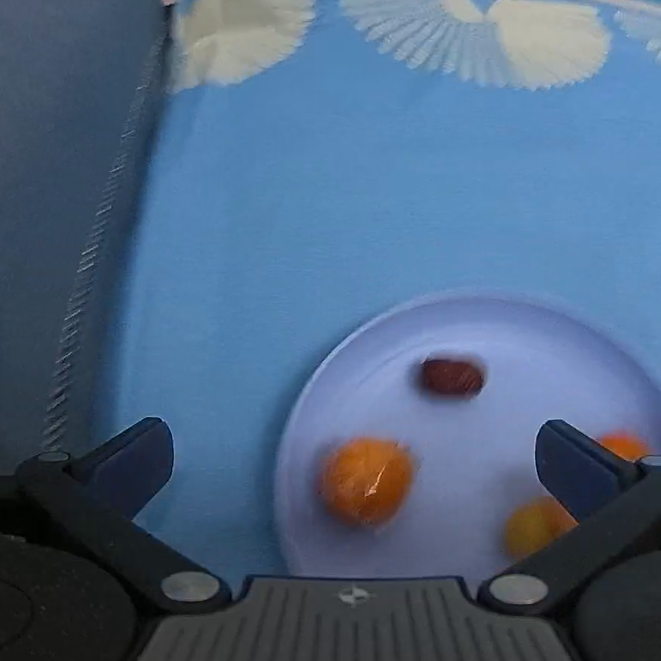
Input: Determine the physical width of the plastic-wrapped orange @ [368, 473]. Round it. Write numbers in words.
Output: Four centimetres
